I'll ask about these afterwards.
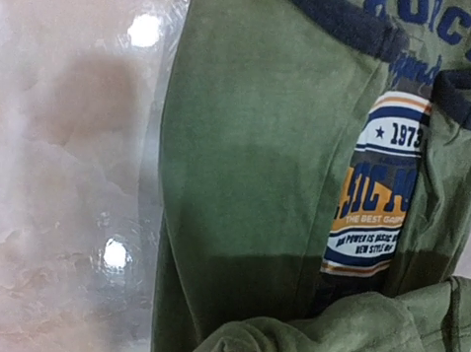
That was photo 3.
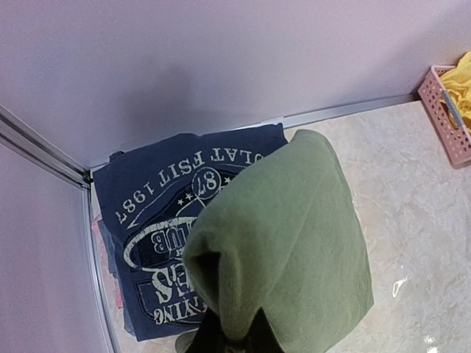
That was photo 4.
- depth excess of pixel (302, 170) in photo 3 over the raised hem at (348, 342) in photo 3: 4.9 centimeters
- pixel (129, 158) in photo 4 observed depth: 29.0 centimeters
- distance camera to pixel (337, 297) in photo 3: 22.0 centimeters
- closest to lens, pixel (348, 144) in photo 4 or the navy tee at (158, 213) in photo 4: The navy tee at (158, 213) in photo 4
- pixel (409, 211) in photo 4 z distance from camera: 36.6 centimeters
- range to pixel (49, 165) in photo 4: 34.3 centimeters
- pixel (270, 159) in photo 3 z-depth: 16.3 centimeters
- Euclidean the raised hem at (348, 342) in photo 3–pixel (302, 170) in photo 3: 8.8 centimeters
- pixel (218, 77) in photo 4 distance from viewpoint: 31.6 centimeters
